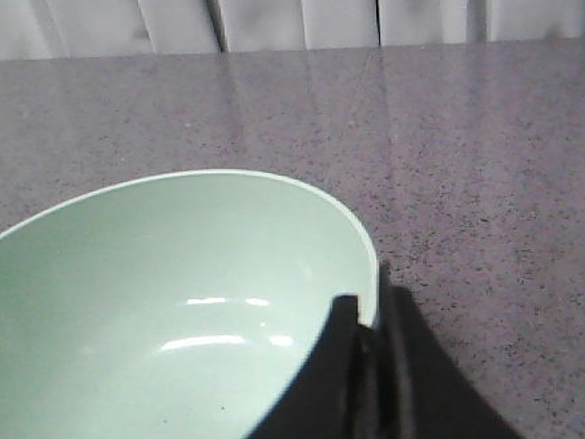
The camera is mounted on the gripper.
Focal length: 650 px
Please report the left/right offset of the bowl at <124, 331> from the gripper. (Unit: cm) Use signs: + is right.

-13.1

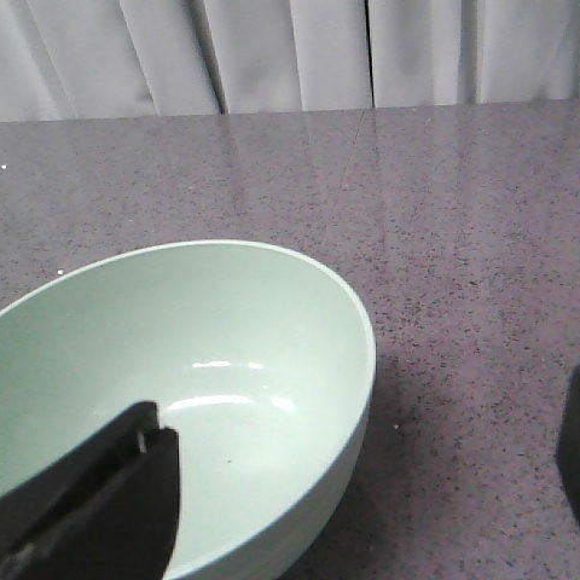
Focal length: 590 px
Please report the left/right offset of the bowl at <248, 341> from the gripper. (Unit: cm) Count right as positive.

-6.6

